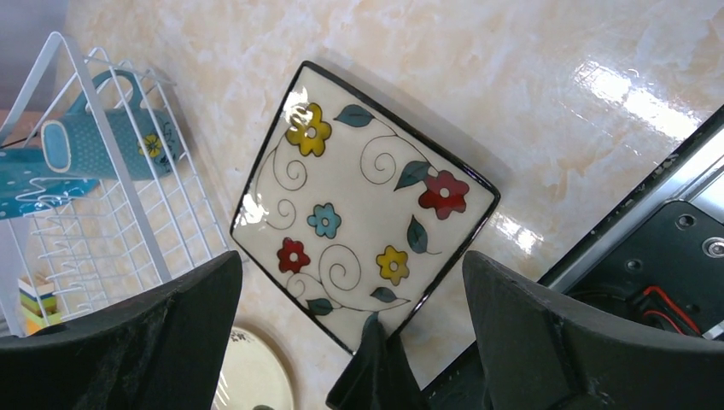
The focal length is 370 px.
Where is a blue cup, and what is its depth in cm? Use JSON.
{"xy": [73, 147], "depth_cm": 34.0}
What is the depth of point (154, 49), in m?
0.46
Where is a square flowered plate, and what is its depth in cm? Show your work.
Position in the image: (365, 208)
Opposite edges: (259, 153), (439, 280)
Size in the image = sqrt((439 - 259)^2 + (280 - 153)^2) = 220 px
Physical size ≈ 21.2 cm
Depth = focal length * physical size / size in the image = 370 * 21.2 / 220 = 35.7 cm
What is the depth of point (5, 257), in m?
0.75
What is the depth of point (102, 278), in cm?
60.7
